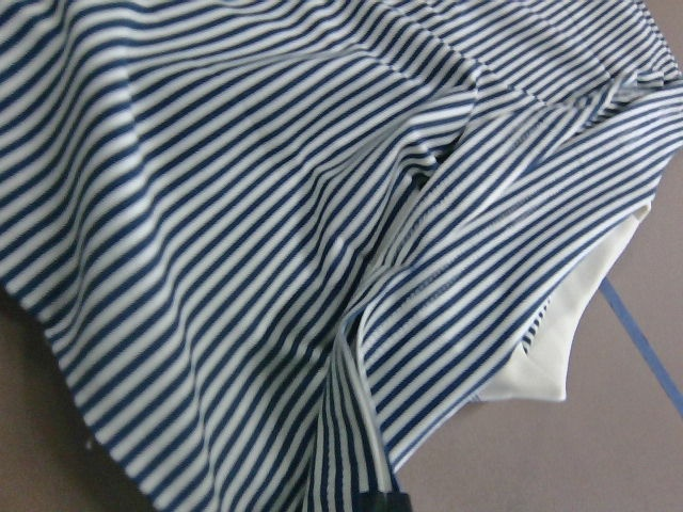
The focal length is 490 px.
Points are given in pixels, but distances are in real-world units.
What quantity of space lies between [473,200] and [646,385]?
0.154 m

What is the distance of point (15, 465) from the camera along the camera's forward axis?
14.7 cm

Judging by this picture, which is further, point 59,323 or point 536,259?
point 536,259

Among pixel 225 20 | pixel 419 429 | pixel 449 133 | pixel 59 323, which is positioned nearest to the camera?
pixel 59 323

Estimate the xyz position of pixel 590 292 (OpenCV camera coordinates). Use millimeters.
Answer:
(132, 20, 262)

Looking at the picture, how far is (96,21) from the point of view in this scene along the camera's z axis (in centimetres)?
16.1

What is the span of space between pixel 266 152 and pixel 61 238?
8.0cm

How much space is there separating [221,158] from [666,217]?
0.286 meters

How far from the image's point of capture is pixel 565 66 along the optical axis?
0.302 meters

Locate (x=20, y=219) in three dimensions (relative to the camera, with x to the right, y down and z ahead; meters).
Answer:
(-0.100, -0.011, 0.154)

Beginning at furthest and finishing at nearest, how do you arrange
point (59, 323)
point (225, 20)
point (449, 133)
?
point (449, 133) → point (225, 20) → point (59, 323)

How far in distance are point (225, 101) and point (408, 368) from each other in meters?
0.126

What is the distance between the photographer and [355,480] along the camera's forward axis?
0.152 meters

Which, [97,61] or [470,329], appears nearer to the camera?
[97,61]

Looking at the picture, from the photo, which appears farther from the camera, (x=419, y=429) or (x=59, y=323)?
(x=419, y=429)

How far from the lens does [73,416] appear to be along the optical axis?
0.515 feet

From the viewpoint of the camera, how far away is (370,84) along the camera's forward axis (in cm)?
22.3

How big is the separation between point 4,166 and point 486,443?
0.213 m

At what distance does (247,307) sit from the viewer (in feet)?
0.591

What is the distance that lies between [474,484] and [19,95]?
22.6cm

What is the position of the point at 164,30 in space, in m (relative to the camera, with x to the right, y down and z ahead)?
(-0.069, -0.087, 0.191)

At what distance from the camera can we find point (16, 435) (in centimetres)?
14.9

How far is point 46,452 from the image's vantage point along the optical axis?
0.152 m
